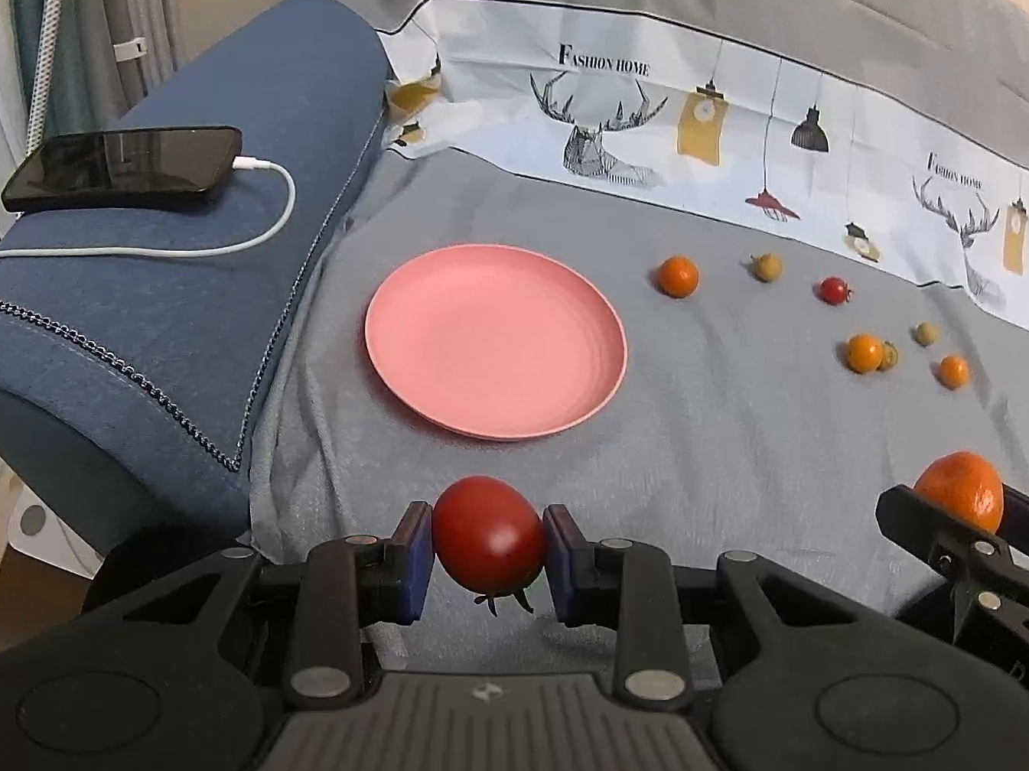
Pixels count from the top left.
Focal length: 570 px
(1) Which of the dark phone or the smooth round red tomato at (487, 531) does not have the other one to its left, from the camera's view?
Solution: the dark phone
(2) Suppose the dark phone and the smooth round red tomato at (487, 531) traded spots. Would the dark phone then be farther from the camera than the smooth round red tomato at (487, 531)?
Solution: no
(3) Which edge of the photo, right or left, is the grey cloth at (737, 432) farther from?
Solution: left
